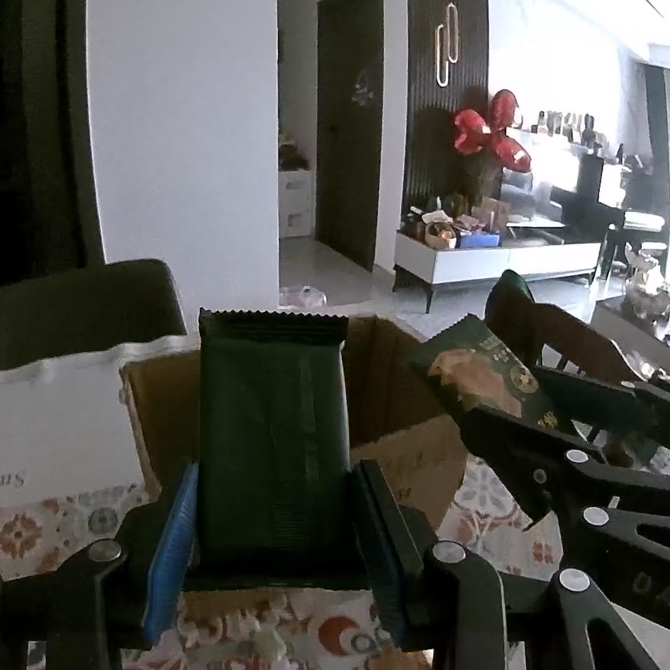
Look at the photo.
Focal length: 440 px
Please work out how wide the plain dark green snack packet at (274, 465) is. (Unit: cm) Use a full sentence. The plain dark green snack packet at (274, 465) measures 4.3 cm across.
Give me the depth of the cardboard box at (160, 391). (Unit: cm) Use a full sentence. The cardboard box at (160, 391) is at a depth of 33.6 cm.
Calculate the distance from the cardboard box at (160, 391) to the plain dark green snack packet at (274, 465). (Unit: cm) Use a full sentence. The distance separating the cardboard box at (160, 391) and the plain dark green snack packet at (274, 465) is roughly 23.3 cm.
